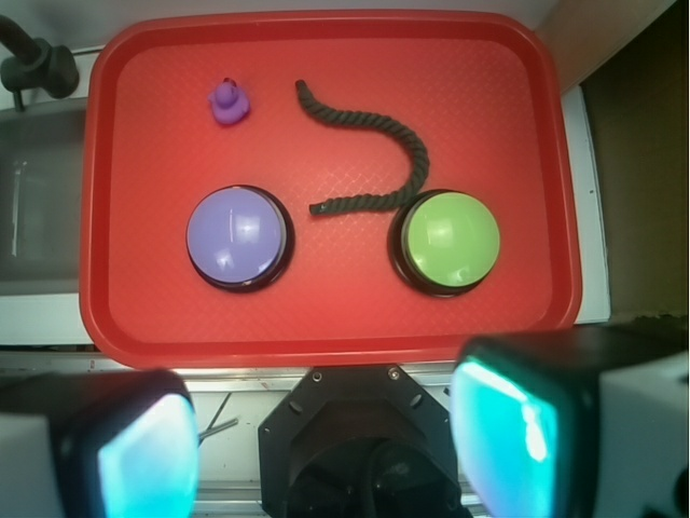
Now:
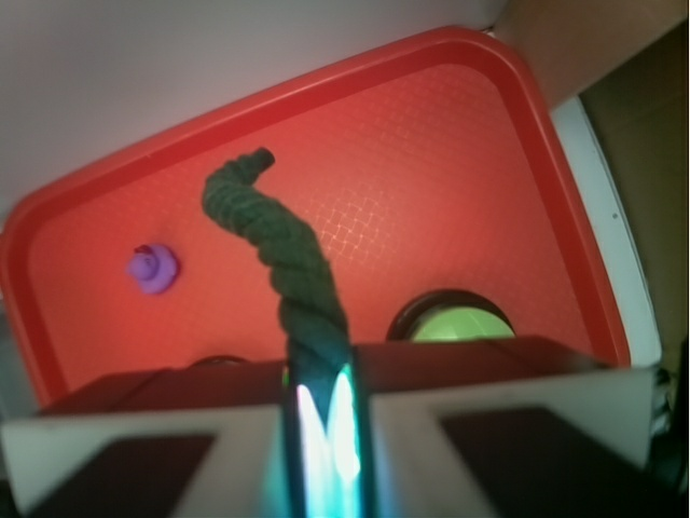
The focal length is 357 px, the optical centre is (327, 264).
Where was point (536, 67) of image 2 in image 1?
[557, 60]
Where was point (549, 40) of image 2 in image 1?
[570, 38]
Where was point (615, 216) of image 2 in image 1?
[591, 192]
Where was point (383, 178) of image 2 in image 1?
[426, 101]
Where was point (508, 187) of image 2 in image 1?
[517, 139]
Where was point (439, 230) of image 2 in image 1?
[458, 151]
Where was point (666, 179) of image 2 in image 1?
[636, 159]
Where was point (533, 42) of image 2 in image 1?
[559, 41]
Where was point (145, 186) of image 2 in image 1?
[243, 47]
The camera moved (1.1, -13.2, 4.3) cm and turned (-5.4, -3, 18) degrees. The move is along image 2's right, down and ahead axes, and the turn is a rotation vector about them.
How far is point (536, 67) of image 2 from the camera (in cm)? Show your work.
Same point in image 1: (557, 60)
Lens distortion: too large to triangulate
Depth ~ 21.8 cm
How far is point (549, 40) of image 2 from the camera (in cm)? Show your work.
Same point in image 1: (570, 38)
Lens distortion: too large to triangulate
Depth ~ 19.6 cm
